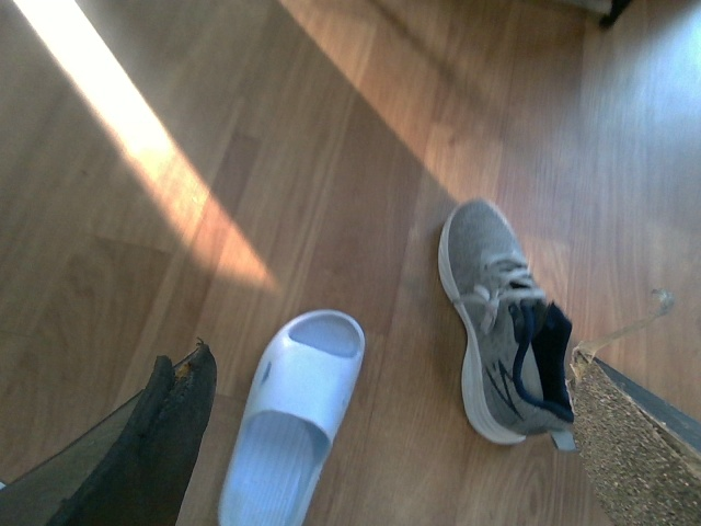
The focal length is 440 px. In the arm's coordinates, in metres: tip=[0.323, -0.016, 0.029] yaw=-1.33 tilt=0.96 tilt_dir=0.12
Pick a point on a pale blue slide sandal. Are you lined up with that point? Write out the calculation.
Pale blue slide sandal: pixel (287, 416)
Going straight down, the gripper lands at: (285, 442)
Error right in the picture ~ 0.001 m
Error up in the picture ~ 0.024 m
Picture right, in the arm's axes = (cos(yaw), sin(yaw)) = (cos(-1.33), sin(-1.33)) = (0.238, -0.971)
Picture up, in the arm's axes = (-sin(yaw), cos(yaw)) = (0.971, 0.238)
Move = error right * picture right + error up * picture up = 0.001 * (0.238, -0.971) + 0.024 * (0.971, 0.238) = (0.024, 0.005) m
Goal = tip + move = (0.323, -0.016) + (0.024, 0.005) = (0.347, -0.011) m
Length of the move = sqrt(0.024**2 + 0.005**2) = 0.025 m
Lined up (within 0.02 m)? 0.025 >= 0.02, so no
